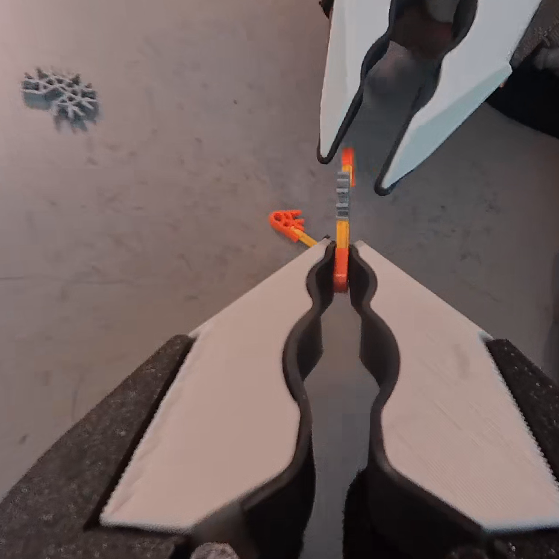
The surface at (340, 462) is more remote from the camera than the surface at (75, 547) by 10.4 cm.
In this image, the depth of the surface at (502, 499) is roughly 6.2 cm.
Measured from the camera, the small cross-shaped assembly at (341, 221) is 15.2 cm away.
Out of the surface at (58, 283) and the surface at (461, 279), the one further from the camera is the surface at (461, 279).
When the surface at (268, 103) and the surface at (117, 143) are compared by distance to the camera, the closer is the surface at (117, 143).
